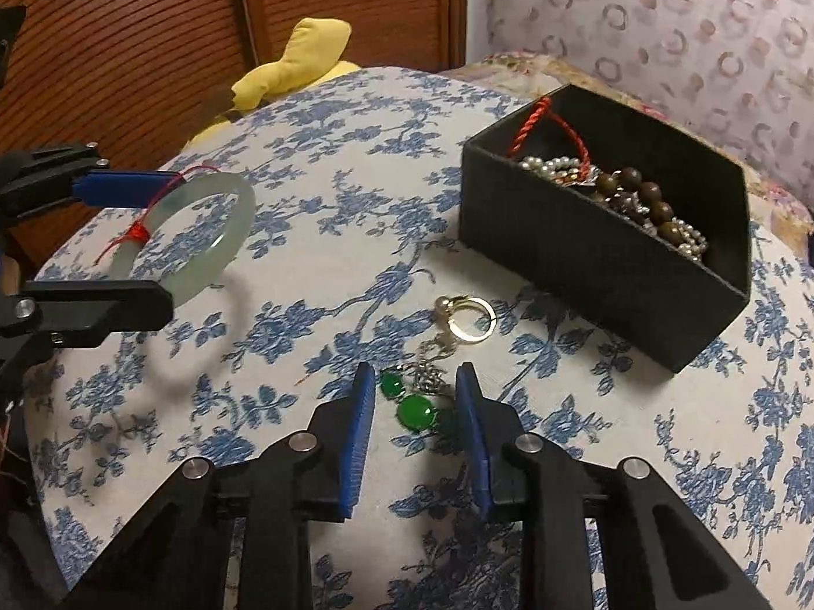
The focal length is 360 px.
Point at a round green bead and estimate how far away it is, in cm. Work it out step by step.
Pixel: (415, 412)
Endpoints: (403, 425), (429, 400)
Size in the image = √((429 − 403)² + (425 − 400)²) = 36 px
Real size ≈ 1.3 cm
Distance from the camera = focal length × real size / size in the image = 360 × 1.3 / 36 = 13.0 cm
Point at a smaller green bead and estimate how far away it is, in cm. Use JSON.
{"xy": [393, 386], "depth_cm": 13.4}
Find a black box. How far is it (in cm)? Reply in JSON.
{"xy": [573, 247], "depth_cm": 13.1}
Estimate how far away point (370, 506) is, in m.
0.106
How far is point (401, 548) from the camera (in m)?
0.096
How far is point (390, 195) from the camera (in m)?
0.210
